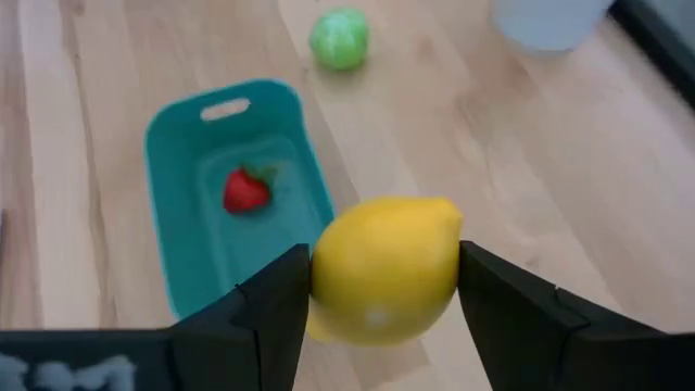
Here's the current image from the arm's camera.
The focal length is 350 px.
spatial distance the red strawberry at pixel <247, 190> to the yellow lemon at pixel <384, 265>	17.5 cm
viewer distance to the red strawberry	24.4 cm
closer one (the yellow lemon, the container at pixel <548, 25>)	The yellow lemon
the red strawberry grasp width	2.9 cm
